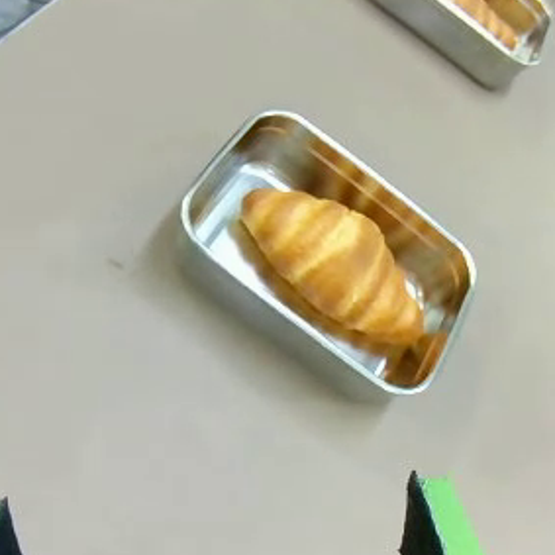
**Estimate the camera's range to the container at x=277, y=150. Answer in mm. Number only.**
467

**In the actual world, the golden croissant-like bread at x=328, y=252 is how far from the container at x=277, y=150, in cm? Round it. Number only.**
8

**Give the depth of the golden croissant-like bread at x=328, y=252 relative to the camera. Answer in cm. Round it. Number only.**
44

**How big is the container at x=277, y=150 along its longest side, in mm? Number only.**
191

